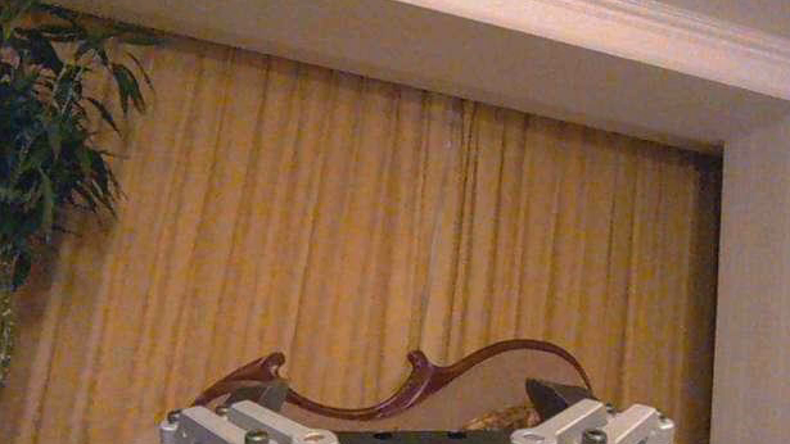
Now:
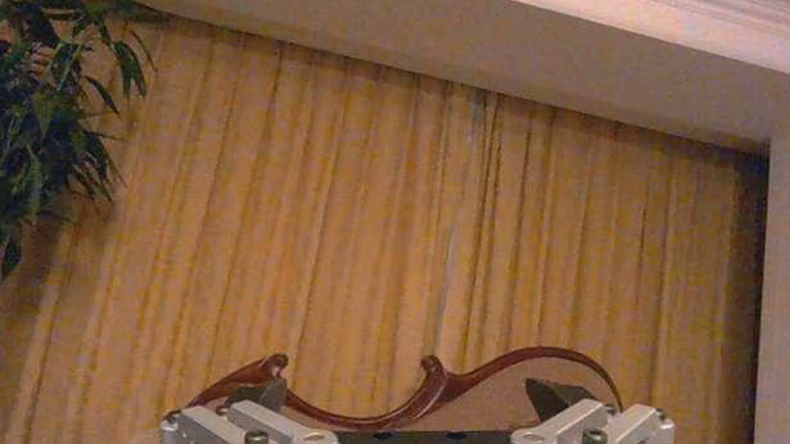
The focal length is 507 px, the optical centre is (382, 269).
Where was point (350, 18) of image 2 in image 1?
[334, 36]
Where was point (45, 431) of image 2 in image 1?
[54, 432]
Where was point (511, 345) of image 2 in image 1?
[491, 339]
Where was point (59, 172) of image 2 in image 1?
[67, 189]
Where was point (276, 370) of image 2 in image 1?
[274, 368]
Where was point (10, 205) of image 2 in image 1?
[21, 222]
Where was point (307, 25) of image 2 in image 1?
[294, 41]
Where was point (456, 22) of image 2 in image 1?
[434, 40]
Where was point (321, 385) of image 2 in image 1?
[315, 380]
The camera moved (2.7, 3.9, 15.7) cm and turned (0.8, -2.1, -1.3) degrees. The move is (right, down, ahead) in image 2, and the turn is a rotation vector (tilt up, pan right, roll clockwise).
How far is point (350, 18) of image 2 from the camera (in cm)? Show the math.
Same point in image 1: (334, 36)
Lens distortion: small
With the camera's turn undone = (334, 36) rotated by (-0.8, 2.1, 1.3) degrees = (358, 44)
Parallax in y = 44 − 18 = 26 px
Pixels from centre = 44 − 269 = -225 px
Depth = (focal length × move down − pixels from centre × move ahead) ÷ parallax = (507 × 3.9 − (-225) × 15.7) ÷ 26 = (1977.3 − (-3532.5)) ÷ 26 = 5509.8 ÷ 26 = 211.9 cm
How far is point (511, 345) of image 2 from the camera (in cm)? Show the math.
Same point in image 1: (491, 339)
Lens distortion: small
With the camera's turn undone = (491, 339) rotated by (-0.8, 2.1, 1.3) degrees = (509, 350)
Parallax in y = 350 − 345 = 5 px, too small to triangulate
Depth by eye ≈ 248.0 cm
